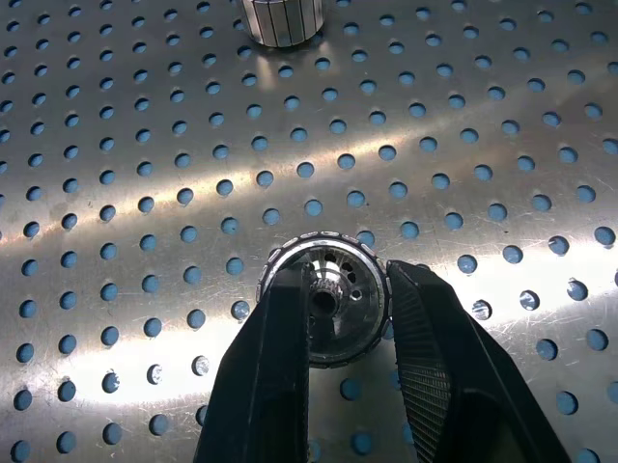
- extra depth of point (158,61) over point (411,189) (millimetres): 40
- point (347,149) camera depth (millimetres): 175
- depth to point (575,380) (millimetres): 134
